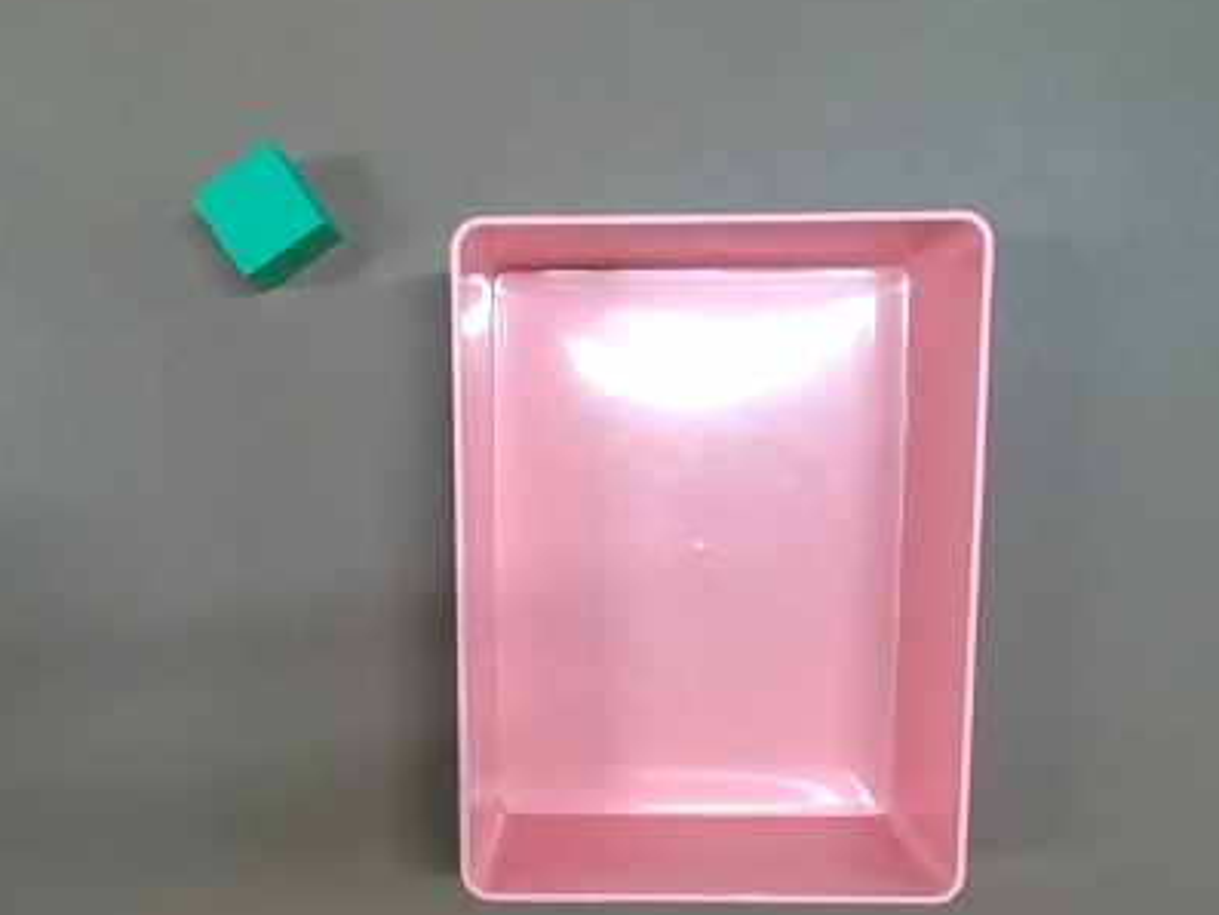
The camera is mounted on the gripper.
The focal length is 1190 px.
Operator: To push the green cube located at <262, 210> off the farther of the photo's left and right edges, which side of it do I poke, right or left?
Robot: left
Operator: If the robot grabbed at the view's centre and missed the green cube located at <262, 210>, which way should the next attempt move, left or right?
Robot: left
